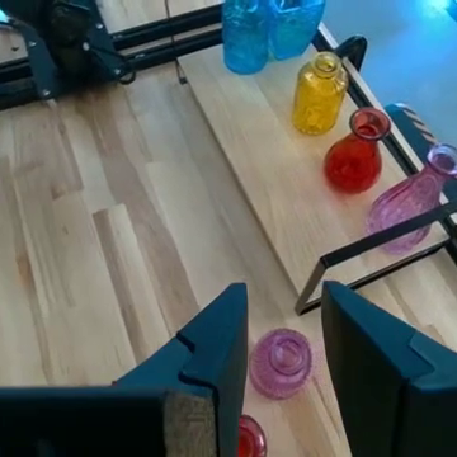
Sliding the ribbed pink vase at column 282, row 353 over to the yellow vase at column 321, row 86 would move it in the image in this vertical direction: up.
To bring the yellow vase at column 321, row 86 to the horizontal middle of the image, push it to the left.
